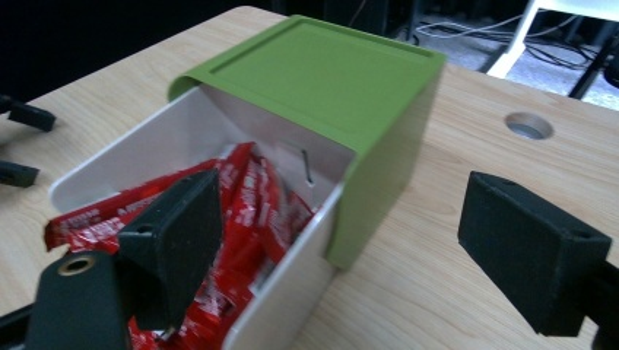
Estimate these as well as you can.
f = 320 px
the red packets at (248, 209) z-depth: 20 centimetres
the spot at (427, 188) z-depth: 30 centimetres
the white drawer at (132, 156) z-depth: 20 centimetres
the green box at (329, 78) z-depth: 21 centimetres
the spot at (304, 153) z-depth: 23 centimetres
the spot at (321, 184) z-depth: 25 centimetres
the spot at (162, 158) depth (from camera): 22 centimetres
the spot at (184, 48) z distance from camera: 52 centimetres
